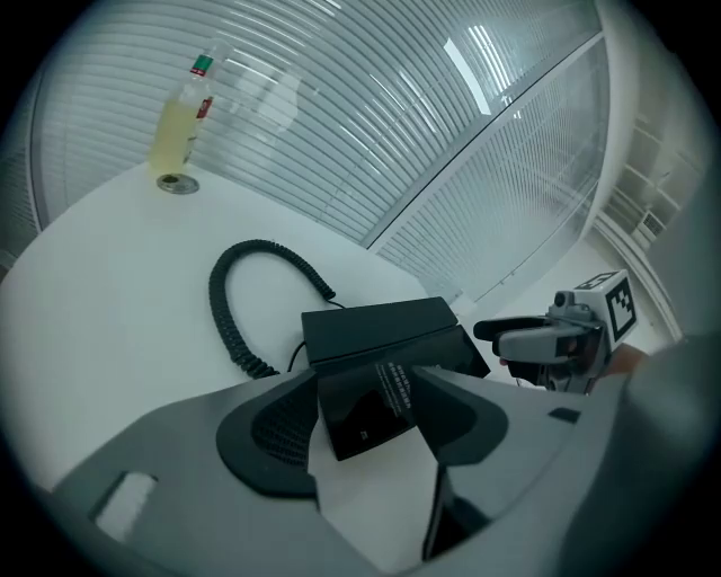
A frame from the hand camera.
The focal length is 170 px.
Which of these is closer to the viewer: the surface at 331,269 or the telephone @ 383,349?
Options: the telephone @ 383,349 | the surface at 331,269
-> the telephone @ 383,349
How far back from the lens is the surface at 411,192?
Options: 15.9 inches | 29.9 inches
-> 15.9 inches
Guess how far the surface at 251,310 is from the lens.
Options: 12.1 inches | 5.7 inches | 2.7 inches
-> 5.7 inches
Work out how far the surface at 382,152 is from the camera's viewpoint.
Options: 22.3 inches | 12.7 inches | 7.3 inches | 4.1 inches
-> 12.7 inches
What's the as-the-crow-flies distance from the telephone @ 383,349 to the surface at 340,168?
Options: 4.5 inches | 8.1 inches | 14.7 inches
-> 14.7 inches
